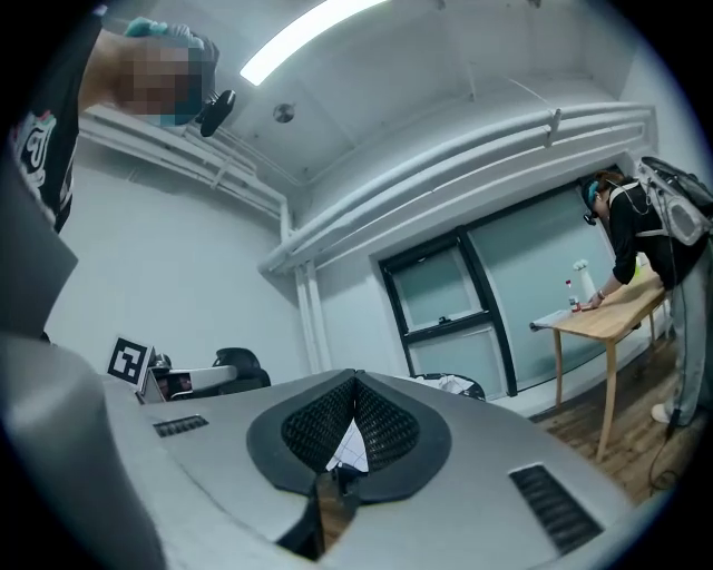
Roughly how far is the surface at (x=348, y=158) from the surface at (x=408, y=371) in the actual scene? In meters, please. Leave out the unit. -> 2.50
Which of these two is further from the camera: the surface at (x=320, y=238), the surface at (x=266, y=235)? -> surface at (x=266, y=235)
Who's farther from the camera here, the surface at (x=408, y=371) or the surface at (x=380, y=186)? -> surface at (x=408, y=371)
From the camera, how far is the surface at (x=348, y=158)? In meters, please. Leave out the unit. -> 1.79
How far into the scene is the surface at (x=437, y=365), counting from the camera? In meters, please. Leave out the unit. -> 1.47
